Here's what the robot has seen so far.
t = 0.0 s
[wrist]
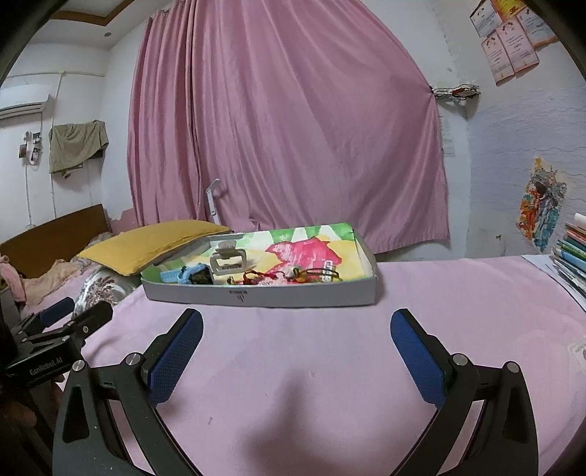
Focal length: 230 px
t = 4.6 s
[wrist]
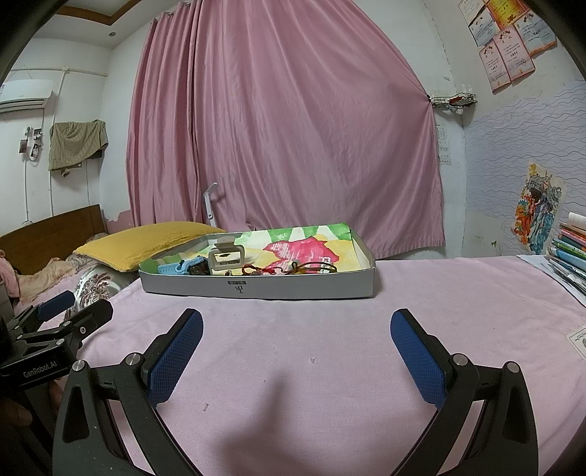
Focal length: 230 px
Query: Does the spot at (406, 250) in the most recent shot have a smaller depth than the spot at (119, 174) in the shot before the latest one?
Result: Yes
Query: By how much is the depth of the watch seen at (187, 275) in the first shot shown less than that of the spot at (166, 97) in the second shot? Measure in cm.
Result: 101.3 cm
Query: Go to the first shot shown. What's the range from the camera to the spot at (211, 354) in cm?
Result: 19.3 cm
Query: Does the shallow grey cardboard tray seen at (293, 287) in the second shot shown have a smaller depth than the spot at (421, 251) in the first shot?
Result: Yes
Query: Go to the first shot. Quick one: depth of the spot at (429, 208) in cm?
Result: 118.9 cm
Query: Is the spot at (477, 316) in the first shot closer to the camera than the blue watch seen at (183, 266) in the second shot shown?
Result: Yes
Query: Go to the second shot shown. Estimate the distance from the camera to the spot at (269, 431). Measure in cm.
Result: 10.5 cm
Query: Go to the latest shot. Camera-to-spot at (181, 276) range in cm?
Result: 26.7 cm
